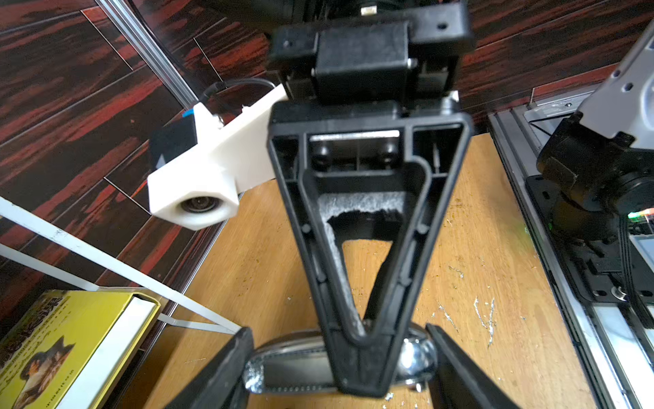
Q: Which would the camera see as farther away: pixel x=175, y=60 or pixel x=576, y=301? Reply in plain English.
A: Pixel x=175, y=60 is further.
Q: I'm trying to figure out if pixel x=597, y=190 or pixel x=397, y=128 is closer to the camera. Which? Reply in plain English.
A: Pretty sure it's pixel x=397, y=128.
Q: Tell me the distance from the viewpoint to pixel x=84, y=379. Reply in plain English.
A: Roughly 0.225 m from the viewpoint.
